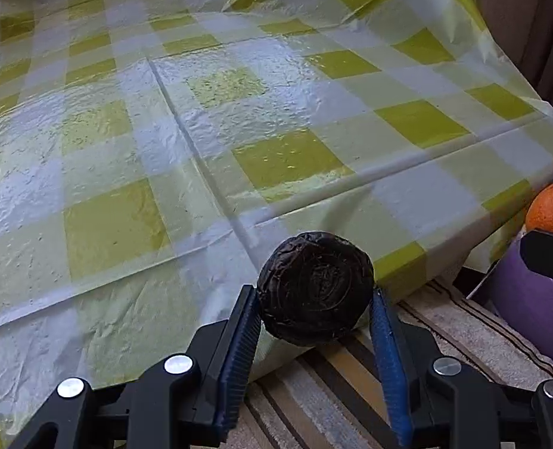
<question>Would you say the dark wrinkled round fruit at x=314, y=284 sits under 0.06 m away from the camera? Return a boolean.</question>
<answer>false</answer>
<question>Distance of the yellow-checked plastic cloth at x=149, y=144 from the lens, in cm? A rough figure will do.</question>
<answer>approx. 23 cm</answer>
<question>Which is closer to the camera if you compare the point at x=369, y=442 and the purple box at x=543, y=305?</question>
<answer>the point at x=369, y=442</answer>
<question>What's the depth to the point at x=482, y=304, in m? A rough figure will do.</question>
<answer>approx. 0.20 m</answer>
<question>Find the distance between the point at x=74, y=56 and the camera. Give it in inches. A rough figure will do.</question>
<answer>approx. 14 in</answer>
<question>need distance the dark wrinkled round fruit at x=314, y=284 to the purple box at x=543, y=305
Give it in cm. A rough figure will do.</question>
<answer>approx. 15 cm</answer>
